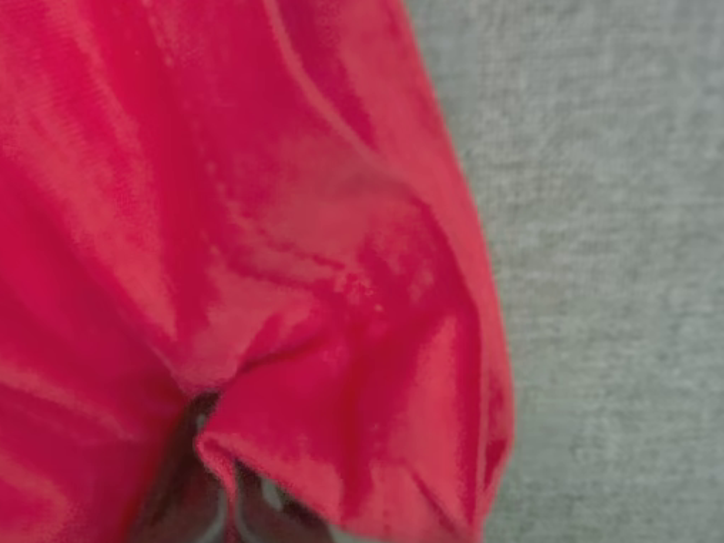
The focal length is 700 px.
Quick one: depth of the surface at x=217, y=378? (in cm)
I'd say 9.1 cm.
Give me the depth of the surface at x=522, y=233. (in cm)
Roughly 9.2 cm.
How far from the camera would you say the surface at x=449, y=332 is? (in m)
I'd estimate 0.095 m.
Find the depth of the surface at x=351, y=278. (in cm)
Approximately 9.3 cm.
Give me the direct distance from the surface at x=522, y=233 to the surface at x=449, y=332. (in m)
I'd say 0.015 m.
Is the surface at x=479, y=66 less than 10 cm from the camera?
yes
